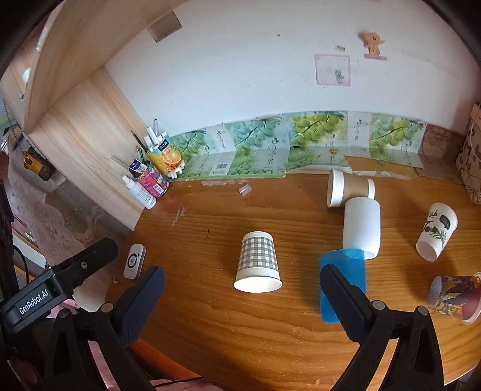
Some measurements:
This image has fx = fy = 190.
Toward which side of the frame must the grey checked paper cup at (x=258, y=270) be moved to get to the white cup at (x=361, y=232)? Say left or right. right
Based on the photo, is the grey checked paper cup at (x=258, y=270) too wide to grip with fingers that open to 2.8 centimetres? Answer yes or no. Yes
